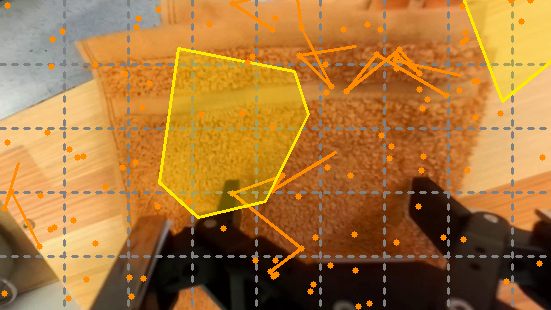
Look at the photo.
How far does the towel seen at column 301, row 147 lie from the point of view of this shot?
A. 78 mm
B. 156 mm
B
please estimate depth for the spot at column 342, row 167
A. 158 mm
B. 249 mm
A
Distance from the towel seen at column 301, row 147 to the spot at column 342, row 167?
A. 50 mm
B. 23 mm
B
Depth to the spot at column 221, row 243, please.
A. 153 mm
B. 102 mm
B
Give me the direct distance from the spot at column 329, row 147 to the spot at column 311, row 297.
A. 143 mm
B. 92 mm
B
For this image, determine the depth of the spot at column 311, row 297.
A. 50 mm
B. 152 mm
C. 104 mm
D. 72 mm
D
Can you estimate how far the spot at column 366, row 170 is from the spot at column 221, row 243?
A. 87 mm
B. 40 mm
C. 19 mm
A
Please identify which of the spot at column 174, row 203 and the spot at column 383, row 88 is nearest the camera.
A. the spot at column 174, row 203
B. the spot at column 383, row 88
B
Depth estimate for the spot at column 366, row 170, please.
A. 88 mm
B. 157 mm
B
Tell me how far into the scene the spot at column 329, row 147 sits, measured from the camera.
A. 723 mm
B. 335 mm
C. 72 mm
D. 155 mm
D
